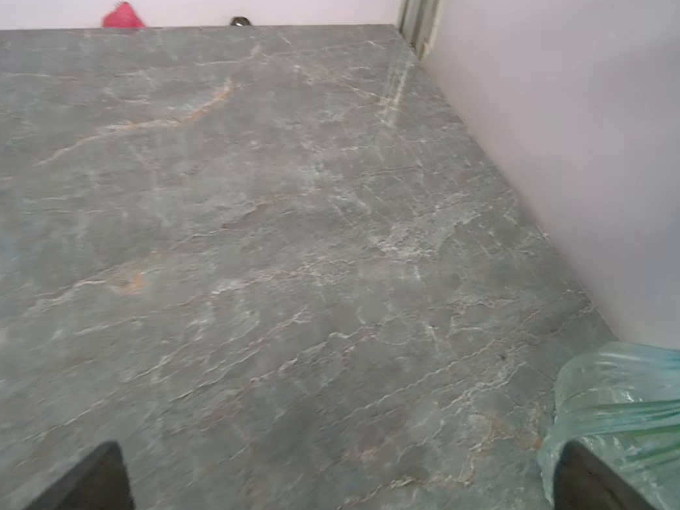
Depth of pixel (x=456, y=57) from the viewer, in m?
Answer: 0.491 m.
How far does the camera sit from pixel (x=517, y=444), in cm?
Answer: 26.4 cm.
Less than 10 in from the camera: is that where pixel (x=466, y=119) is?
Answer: No.
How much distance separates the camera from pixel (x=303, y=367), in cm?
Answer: 27.0 cm.
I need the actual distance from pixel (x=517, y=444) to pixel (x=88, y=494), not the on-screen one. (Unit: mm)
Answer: 241 mm.
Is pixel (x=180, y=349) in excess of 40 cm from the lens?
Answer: No.
